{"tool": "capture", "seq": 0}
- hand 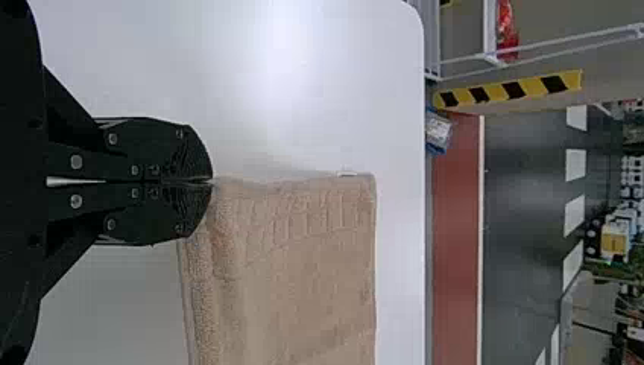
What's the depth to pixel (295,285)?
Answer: 0.36 metres.
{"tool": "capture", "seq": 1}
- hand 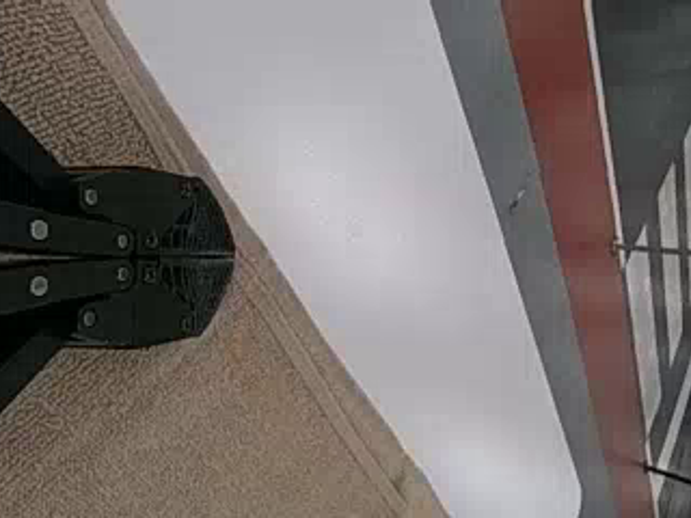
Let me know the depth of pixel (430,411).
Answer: 0.34 metres.
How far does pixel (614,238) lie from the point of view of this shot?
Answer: 3.02 metres.
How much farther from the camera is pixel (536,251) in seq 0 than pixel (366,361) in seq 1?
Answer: 4.03 metres.
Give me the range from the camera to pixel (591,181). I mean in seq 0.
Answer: 7.45 metres.
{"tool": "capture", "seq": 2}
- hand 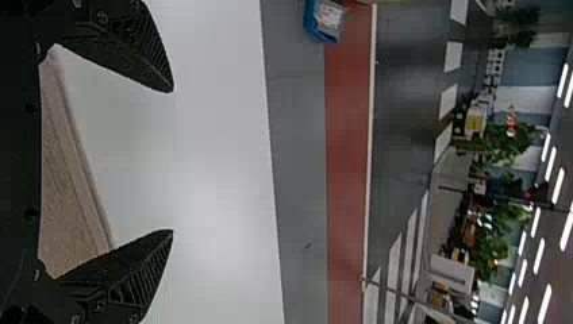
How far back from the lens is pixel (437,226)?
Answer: 7.44 metres.
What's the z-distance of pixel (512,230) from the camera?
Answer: 11.09 metres.
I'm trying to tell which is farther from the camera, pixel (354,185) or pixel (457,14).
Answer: Pixel (457,14).
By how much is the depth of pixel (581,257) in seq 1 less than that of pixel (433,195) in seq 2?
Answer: 3.53 metres.
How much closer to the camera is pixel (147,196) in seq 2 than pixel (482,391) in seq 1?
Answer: 0.12 metres.
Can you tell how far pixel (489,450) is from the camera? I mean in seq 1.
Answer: 0.41 metres.
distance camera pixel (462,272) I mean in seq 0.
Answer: 2.63 metres.
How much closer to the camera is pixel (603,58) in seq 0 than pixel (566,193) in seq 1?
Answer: 0.86 metres.
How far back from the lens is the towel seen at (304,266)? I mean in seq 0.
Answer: 0.37 metres.
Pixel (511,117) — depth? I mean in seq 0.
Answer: 3.40 metres.
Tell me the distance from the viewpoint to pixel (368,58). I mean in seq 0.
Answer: 0.47 metres.
